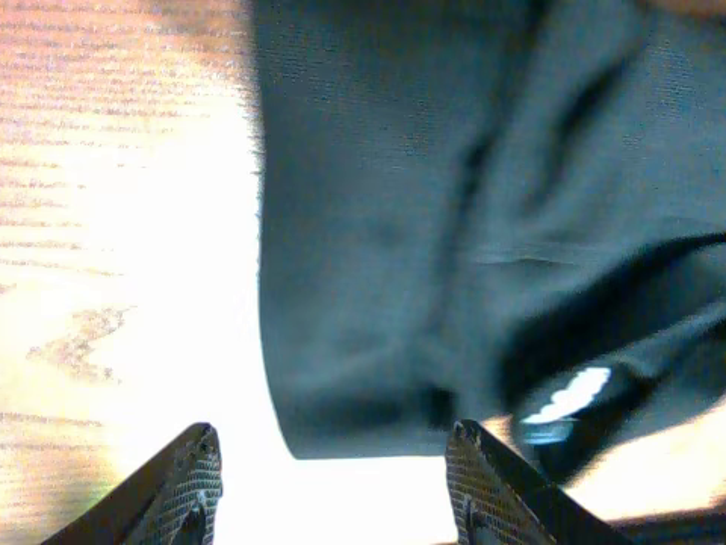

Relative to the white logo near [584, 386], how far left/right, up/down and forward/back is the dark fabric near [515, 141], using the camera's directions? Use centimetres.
Left 6.1 centimetres, up 10.4 centimetres, back 7.0 centimetres
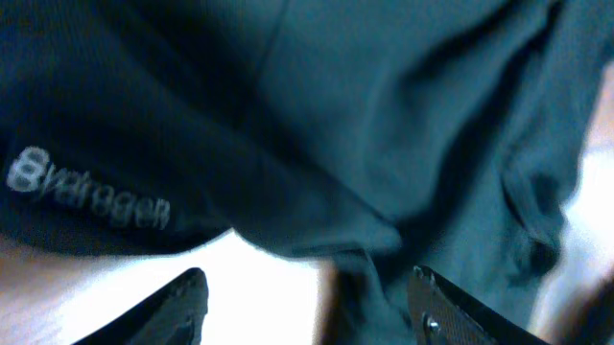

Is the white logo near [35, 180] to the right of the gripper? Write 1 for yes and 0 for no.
0
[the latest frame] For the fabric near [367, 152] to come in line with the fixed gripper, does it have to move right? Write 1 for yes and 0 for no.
0
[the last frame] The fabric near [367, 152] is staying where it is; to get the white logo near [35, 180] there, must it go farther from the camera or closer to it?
Farther
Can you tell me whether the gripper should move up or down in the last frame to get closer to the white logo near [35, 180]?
Up
